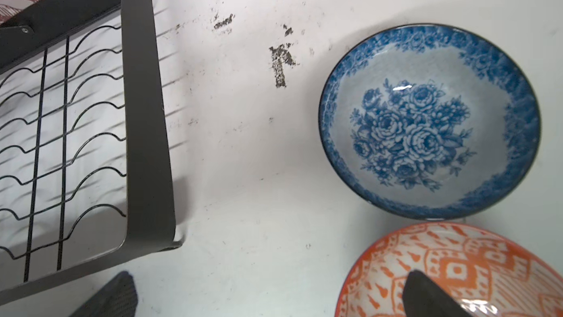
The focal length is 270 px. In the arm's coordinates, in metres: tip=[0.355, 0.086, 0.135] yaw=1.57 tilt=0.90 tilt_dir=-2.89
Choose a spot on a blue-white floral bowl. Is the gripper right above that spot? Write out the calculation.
Blue-white floral bowl: pixel (429, 118)
Spot straight below the gripper: (317, 265)
Error right in the picture ≈ 0.093 m
Error up in the picture ≈ 0.094 m
Picture right, in the arm's axes = (cos(yaw), sin(yaw)) = (cos(1.57), sin(1.57)) = (0.001, 1.000)
Picture up, in the arm's axes = (-sin(yaw), cos(yaw)) = (-1.000, 0.001)
Move = error right × picture right + error up × picture up = 0.093 × (0.001, 1.000) + 0.094 × (-1.000, 0.001) = (-0.094, 0.093) m
New position = tip + move = (0.355, 0.086) + (-0.094, 0.093) = (0.261, 0.179) m
Distance to move = √((-0.094)² + 0.093²) = 0.132 m
Lined up (within 0.02 m)? 0.132 ≥ 0.02, so no
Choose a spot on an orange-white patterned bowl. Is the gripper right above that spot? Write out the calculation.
Orange-white patterned bowl: pixel (502, 283)
Spot straight below the gripper: (317, 265)
Error right in the picture ≈ 0.105 m
Error up in the picture ≈ -0.006 m
Picture right, in the arm's axes = (cos(yaw), sin(yaw)) = (cos(1.57), sin(1.57)) = (0.001, 1.000)
Picture up, in the arm's axes = (-sin(yaw), cos(yaw)) = (-1.000, 0.001)
Move = error right × picture right + error up × picture up = 0.105 × (0.001, 1.000) + (-0.006) × (-1.000, 0.001) = (0.006, 0.105) m
New position = tip + move = (0.355, 0.086) + (0.006, 0.105) = (0.361, 0.191) m
Distance to move = √(0.006² + 0.105²) = 0.105 m
Lined up (within 0.02 m)? 0.105 ≥ 0.02, so no
